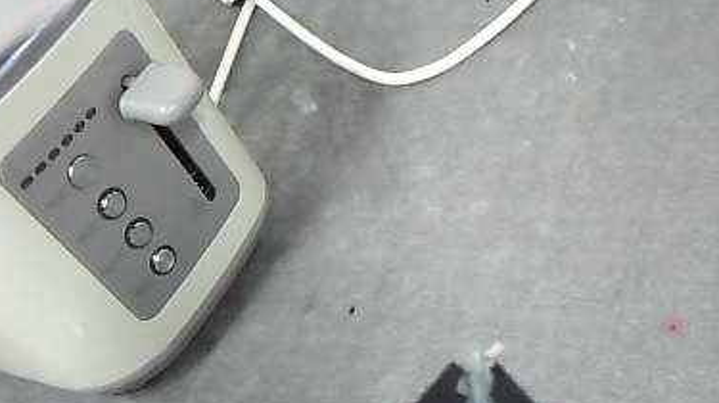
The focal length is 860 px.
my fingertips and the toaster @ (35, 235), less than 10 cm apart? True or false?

false

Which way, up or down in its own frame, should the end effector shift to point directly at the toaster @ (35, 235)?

down

